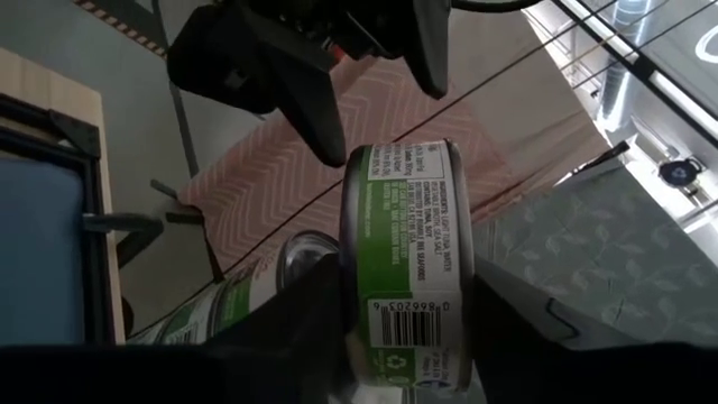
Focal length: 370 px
**Question:** Find any top can and give the pixel.
**Answer:** (410, 269)

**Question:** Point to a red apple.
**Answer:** red apple not visible

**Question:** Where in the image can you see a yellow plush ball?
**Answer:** not found

